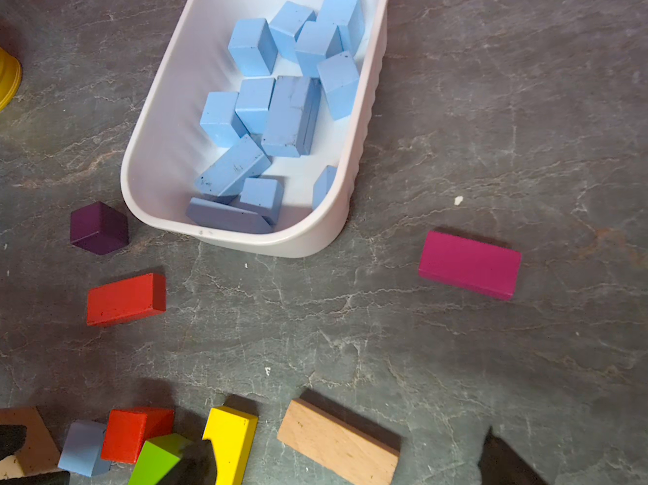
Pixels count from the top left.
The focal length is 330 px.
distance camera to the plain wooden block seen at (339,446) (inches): 8.0
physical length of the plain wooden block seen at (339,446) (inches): 2.9
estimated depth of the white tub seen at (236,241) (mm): 197
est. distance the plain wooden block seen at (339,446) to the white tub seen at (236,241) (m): 0.133
